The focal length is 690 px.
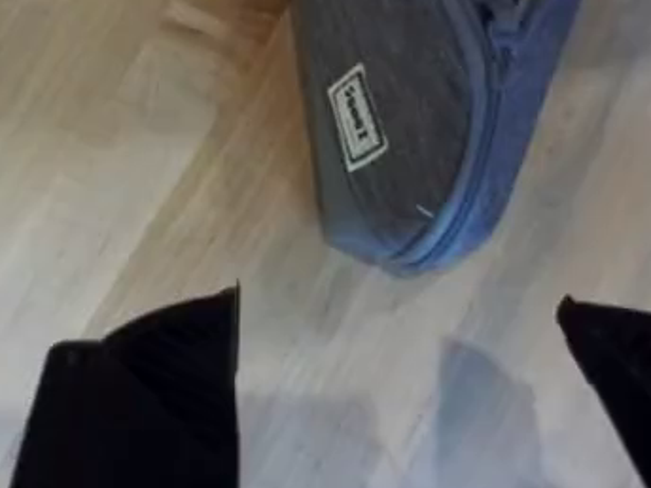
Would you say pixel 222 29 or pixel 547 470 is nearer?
pixel 547 470

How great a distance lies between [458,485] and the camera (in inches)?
11.35

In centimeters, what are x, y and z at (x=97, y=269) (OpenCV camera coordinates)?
(-9.6, 1.1, 28.1)

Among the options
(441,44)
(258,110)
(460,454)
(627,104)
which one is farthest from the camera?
(627,104)

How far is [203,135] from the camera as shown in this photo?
0.31 meters

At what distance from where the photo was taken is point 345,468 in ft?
0.92

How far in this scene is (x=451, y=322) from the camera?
306mm

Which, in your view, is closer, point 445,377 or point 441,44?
point 441,44

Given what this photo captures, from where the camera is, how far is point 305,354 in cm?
28.9

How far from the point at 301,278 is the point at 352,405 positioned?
0.06 meters

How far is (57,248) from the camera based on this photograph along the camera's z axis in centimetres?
28.0

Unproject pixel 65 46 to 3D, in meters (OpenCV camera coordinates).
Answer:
(-0.117, -0.089, 0.304)

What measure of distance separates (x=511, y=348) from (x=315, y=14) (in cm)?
16.6

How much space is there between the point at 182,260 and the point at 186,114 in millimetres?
67

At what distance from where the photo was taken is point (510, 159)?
0.843 ft

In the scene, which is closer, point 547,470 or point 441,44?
point 441,44

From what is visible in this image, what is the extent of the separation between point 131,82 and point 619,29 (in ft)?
0.78

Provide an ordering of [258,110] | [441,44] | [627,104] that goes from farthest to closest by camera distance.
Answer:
[627,104] > [258,110] > [441,44]

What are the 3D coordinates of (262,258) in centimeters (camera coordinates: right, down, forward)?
(-2.8, 0.6, 29.6)

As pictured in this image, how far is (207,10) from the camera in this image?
322 millimetres

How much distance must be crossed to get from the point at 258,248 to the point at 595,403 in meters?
0.16

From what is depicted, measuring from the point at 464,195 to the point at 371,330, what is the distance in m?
0.08

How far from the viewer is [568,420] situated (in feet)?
1.00
